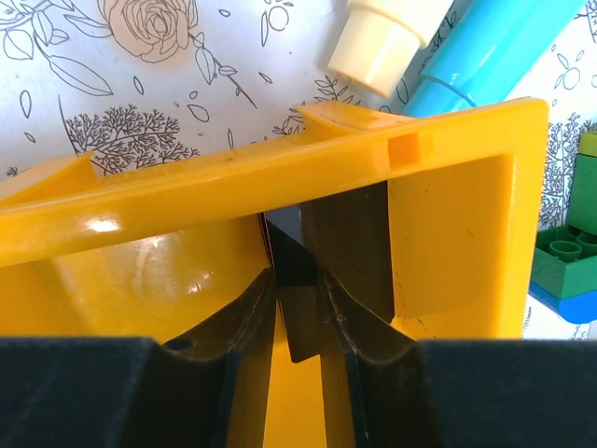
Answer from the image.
Query: What depth would a depth sensor at the camera report for the orange plastic tray at 448,234? Report lengths in inches. Leave out the unit.
Result: 4
Query: How far apart are the surface at 454,186 and the surface at 93,86 in real space, point to point? Report lengths in inches. Leave out the unit.
Result: 5
Query: Report the depth value at the surface at 398,108. Report lengths in inches. Leave out the unit.
Result: 6
Query: Out of the surface at 93,86 and the surface at 454,186, which one is the farther away?
Result: surface at 93,86
Query: How much distance separates the camera from the surface at 224,147? Report lengths in inches. Leave out the unit.
Result: 6
